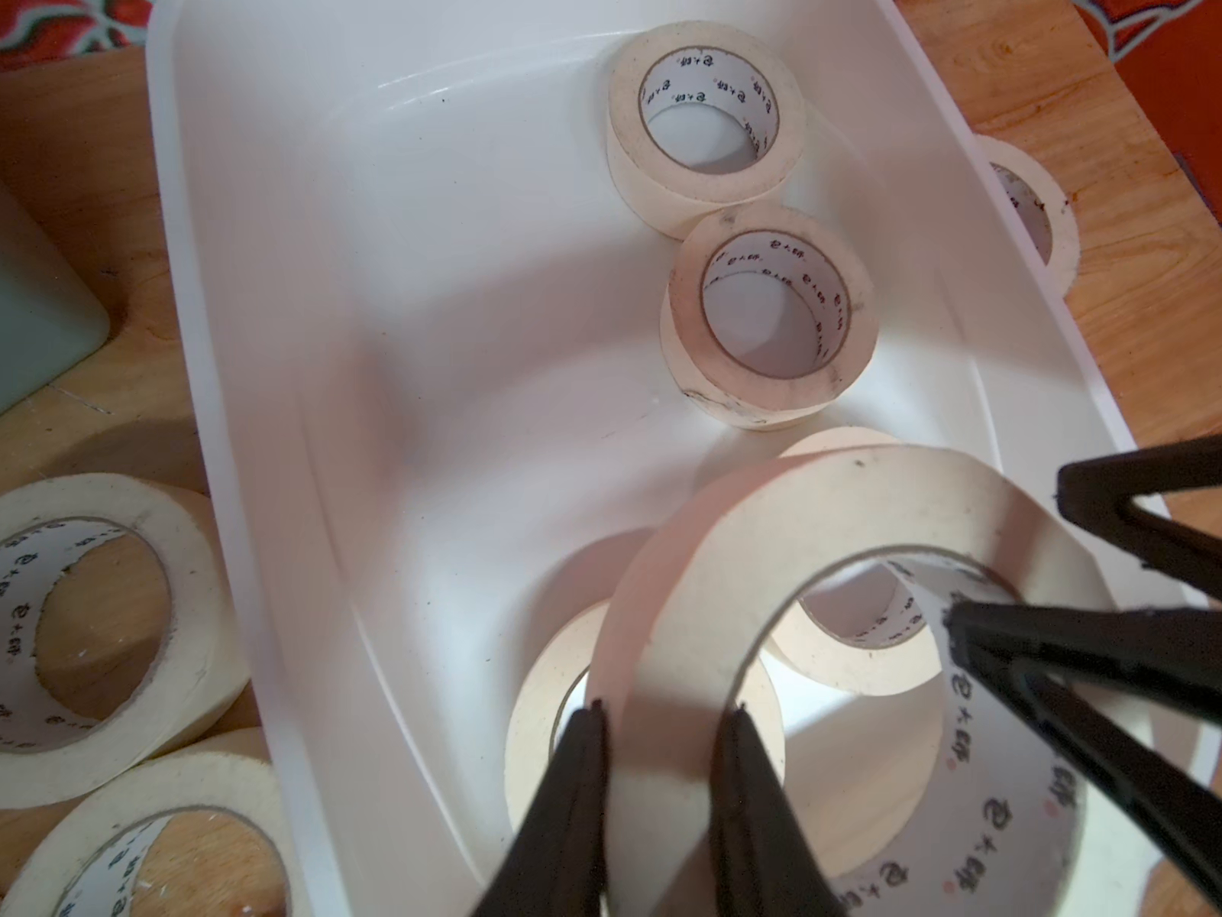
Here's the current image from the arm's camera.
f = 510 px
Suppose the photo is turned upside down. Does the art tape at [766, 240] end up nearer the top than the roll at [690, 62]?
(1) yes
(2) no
1
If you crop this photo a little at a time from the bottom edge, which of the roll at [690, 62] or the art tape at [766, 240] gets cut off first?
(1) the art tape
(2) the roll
1
